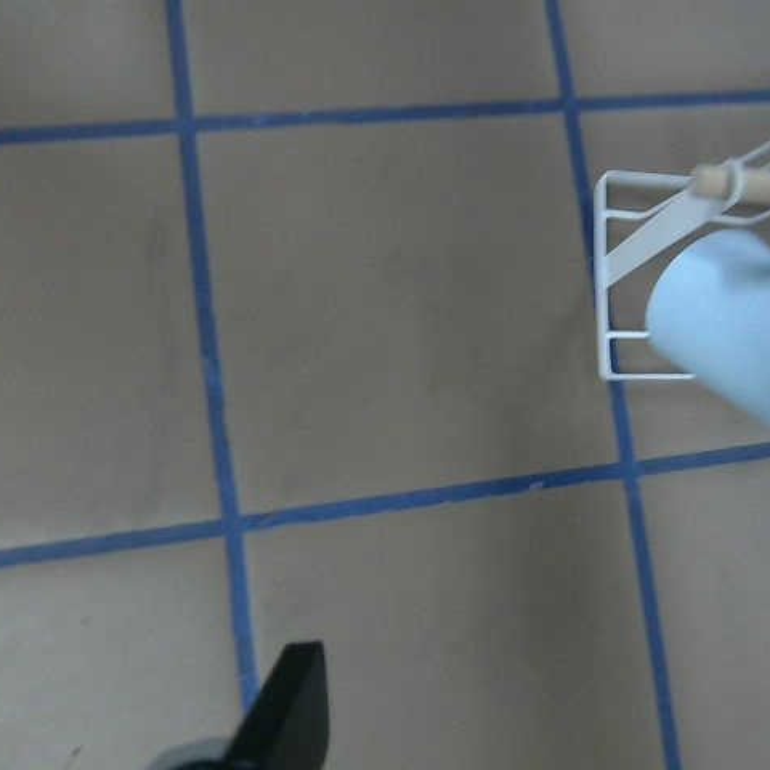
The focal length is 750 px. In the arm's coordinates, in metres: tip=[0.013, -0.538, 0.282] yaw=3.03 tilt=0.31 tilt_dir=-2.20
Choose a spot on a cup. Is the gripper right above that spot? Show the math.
Cup: pixel (738, 320)
Where the gripper would land: (442, 557)
Error right in the image ≈ 0.124 m
Error up in the image ≈ 0.113 m
Image right, in the arm's axes = (cos(yaw), sin(yaw)) = (cos(3.03), sin(3.03)) = (-0.994, 0.111)
Image up, in the arm's axes = (-sin(yaw), cos(yaw)) = (-0.111, -0.994)
Move = error right × image right + error up × image up = 0.124 × (-0.994, 0.111) + 0.113 × (-0.111, -0.994) = (-0.136, -0.099) m
Target = tip + move = (0.013, -0.538) + (-0.136, -0.099) = (-0.123, -0.637) m
Length of the move = √((-0.136)² + (-0.099)²) = 0.168 m
Lined up (within 0.02 m)? 0.168 ≥ 0.02, so no
